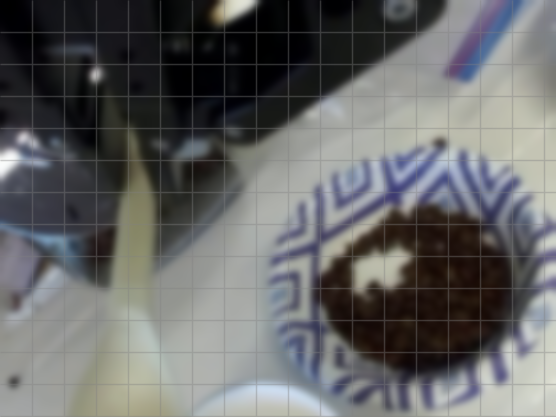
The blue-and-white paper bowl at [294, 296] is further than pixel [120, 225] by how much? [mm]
147 mm
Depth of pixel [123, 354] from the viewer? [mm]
143 mm
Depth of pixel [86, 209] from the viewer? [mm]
280 mm
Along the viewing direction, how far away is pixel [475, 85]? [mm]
363 mm
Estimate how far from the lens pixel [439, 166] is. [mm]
304 mm
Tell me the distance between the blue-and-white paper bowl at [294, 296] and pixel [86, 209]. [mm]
129 mm
